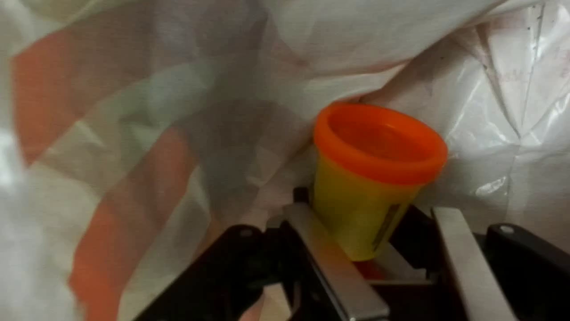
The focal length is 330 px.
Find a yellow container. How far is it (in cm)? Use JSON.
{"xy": [388, 175], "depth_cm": 10.6}
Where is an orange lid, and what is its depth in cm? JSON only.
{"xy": [384, 146], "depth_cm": 13.2}
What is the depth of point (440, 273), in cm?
10.1
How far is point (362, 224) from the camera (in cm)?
12.4
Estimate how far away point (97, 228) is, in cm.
13.5
